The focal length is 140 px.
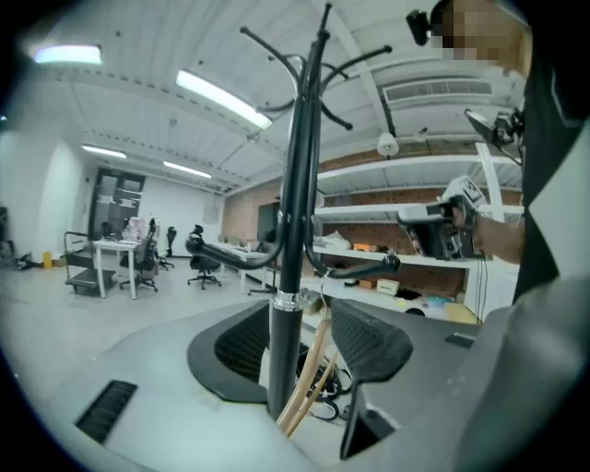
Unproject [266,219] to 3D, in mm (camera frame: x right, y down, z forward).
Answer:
(-572, -252, 2548)

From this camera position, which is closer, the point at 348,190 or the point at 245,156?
the point at 348,190

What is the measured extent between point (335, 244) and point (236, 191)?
4.145 meters

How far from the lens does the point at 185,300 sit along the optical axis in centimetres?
171.7

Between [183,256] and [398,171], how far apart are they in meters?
5.948

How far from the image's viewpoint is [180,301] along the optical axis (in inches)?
63.69

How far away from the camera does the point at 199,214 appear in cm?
447.2

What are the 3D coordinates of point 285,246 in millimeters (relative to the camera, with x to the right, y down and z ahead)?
(-18, 20, 208)

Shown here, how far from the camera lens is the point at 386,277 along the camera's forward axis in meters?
1.550

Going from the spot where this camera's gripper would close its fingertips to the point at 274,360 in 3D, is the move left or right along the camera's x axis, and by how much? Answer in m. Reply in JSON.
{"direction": "left", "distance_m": 0.049}

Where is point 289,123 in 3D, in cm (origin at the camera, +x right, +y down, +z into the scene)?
(-13.8, -179.3, 192.3)

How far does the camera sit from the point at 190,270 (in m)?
3.114

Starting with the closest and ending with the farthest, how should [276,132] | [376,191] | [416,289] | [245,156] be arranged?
[416,289] < [376,191] < [276,132] < [245,156]

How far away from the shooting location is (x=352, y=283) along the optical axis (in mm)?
1552

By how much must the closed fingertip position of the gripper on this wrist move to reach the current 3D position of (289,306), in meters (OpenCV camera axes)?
(-0.021, 0.059, 0.087)

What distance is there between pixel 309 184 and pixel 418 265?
1.881 m

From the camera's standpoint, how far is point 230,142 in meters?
2.413

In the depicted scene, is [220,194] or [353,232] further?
[220,194]

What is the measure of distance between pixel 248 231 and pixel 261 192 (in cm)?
113.2

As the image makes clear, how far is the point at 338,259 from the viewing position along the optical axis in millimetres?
1957

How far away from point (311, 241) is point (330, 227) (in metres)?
2.017

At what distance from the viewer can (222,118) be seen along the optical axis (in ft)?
5.521

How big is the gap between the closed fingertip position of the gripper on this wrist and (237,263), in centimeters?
10.0

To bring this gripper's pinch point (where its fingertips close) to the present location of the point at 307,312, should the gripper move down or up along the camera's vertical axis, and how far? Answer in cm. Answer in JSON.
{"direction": "down", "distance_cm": 93.5}

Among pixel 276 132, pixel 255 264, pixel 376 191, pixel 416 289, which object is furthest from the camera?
pixel 276 132

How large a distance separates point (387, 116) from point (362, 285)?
2191mm

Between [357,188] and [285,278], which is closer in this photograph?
[285,278]
